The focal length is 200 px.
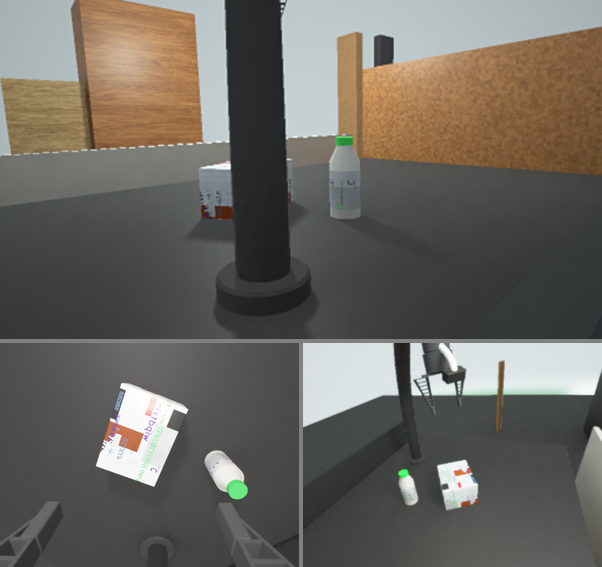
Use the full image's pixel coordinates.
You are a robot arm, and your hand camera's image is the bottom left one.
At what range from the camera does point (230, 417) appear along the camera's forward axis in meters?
0.416

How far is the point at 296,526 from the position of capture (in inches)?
19.80

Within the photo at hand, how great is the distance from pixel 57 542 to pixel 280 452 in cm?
61.1

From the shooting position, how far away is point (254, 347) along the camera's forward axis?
0.370m

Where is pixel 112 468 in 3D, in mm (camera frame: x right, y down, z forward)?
(-70, 26, 371)

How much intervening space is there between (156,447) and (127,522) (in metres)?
0.261

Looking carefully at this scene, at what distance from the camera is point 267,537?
518mm

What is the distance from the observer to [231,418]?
1.365 feet

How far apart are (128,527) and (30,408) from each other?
1.214 feet

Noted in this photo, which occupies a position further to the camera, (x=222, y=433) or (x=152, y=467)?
(x=222, y=433)

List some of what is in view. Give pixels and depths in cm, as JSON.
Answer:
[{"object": "box", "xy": [140, 434], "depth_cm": 34.6}, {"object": "bottle", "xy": [226, 474], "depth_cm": 34.8}]

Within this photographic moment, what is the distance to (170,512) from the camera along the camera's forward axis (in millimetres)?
503

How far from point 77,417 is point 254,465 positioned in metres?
0.407

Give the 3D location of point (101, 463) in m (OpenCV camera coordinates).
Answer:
(-0.089, 0.016, 0.368)

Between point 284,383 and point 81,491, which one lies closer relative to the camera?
point 284,383

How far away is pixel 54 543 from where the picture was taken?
1.822 feet

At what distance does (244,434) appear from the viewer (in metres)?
0.427

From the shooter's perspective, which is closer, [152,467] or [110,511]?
[152,467]
